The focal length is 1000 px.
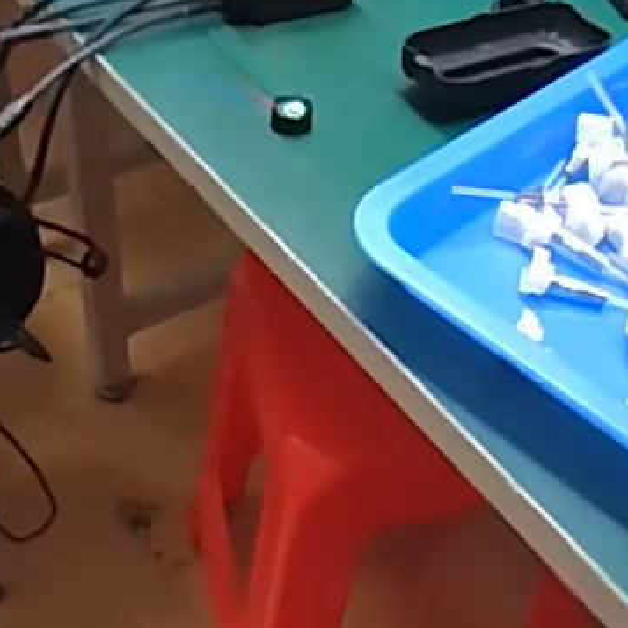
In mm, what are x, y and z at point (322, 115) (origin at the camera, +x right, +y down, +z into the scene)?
(4, -102, 524)

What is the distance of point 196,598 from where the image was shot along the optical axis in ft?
3.401

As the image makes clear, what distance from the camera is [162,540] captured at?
3.813 ft

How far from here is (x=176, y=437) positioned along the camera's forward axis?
133.7 cm

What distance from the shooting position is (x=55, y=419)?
4.440 ft

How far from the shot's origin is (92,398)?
134.0 centimetres

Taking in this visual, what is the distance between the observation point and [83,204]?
1.128m

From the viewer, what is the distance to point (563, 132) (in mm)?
491

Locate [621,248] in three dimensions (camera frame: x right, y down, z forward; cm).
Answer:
(13.2, -2.7, 44.2)

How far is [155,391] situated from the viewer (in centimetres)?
132.5

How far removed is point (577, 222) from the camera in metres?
0.451

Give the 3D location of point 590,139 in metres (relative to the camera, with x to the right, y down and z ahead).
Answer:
(0.131, -0.082, 0.489)
